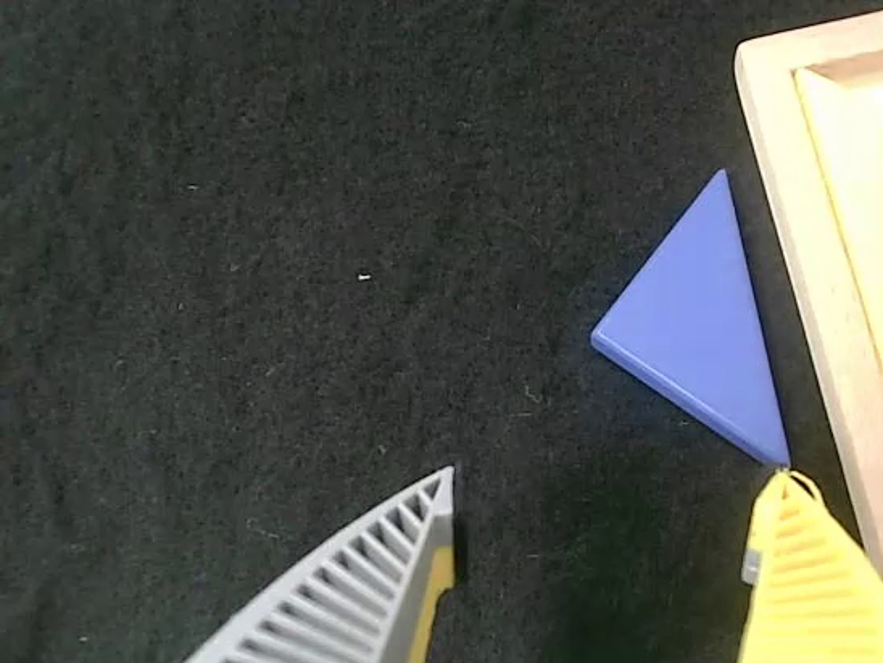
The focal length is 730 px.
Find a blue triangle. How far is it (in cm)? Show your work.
Location: (696, 323)
Opposite edges: (599, 352), (759, 316)
Span in the image = sqrt((759 - 599)^2 + (352 - 316)^2) = 164 px
Real span: about 3.3 cm
Distance = focal length * real span / span in the image = 730 * 3.3 / 164 = 14.7 cm
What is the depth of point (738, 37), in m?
0.174
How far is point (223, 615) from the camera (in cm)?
15.4
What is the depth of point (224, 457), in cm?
16.3
